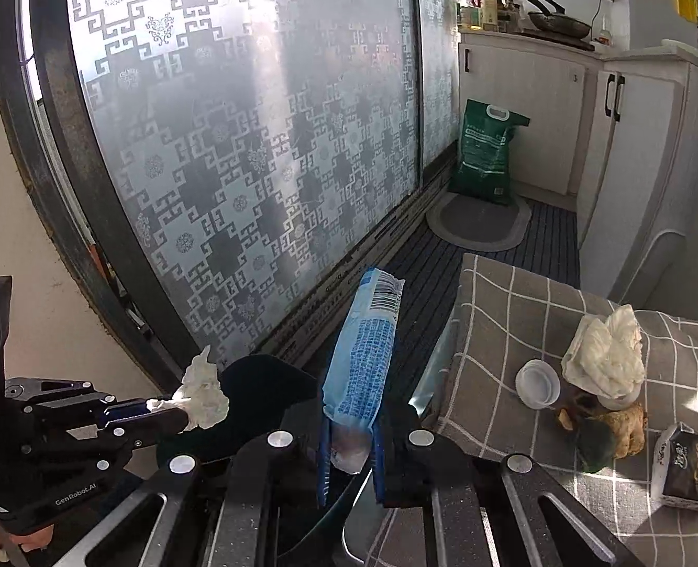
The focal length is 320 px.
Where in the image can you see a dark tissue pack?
(693, 468)

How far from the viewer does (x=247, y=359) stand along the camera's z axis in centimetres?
40.9

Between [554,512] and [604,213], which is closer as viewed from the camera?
[554,512]

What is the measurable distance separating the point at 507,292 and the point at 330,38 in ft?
1.85

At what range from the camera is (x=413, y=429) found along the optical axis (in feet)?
0.28

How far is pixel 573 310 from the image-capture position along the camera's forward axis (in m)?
0.20

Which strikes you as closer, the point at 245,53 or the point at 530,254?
the point at 245,53

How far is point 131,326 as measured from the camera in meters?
0.33

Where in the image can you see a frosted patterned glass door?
[246,149]

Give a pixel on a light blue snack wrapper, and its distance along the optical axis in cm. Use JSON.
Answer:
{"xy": [363, 353], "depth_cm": 10.0}

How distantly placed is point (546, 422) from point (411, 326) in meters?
0.64

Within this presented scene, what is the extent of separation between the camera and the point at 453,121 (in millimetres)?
1295

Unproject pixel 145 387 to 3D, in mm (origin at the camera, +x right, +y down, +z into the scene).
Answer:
(-271, 136, 351)

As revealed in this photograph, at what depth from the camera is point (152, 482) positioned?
5.4 cm

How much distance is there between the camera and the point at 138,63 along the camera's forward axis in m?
0.24

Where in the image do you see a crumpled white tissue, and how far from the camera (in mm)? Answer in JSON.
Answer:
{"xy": [607, 353], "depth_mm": 157}

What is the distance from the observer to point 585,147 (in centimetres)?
96.2

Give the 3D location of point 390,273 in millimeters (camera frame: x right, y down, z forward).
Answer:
(124, -31, 950)

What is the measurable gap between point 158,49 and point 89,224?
221 millimetres

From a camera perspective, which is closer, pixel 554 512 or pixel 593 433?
pixel 554 512

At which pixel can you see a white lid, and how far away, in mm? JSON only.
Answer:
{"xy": [538, 381], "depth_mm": 170}

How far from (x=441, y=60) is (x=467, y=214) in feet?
2.03

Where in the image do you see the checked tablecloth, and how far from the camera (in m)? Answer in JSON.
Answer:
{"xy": [508, 307], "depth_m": 0.213}
